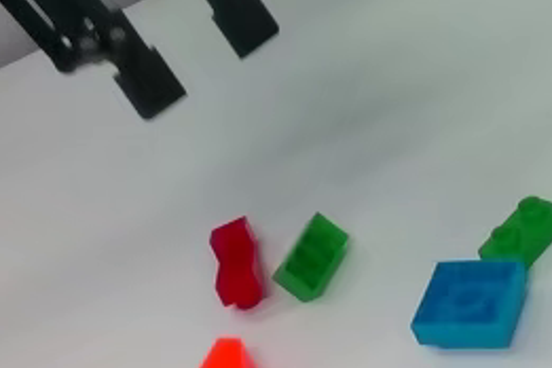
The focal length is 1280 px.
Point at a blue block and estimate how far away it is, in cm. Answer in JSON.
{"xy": [474, 299], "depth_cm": 42.5}
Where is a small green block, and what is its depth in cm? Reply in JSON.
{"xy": [305, 273], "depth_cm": 47.6}
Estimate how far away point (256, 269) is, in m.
0.492
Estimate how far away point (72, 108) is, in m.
0.689
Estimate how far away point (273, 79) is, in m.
0.635
